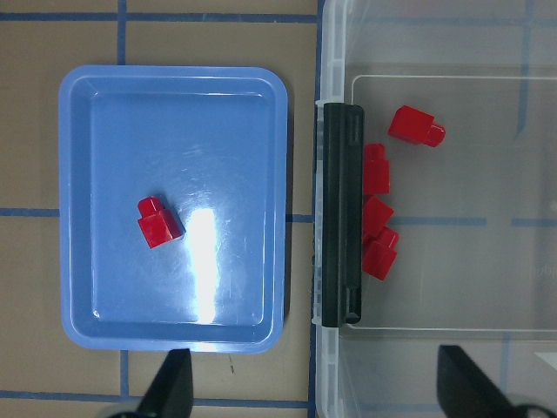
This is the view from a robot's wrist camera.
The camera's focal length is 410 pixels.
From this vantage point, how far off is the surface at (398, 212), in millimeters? 497 millimeters
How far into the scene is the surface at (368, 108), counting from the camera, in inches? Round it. 19 inches
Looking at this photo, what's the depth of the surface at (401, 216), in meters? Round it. 0.50 meters
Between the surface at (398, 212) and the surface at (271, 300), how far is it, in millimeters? 188 millimeters
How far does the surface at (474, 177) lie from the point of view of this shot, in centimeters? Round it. 49 centimeters
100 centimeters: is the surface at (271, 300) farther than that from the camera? No
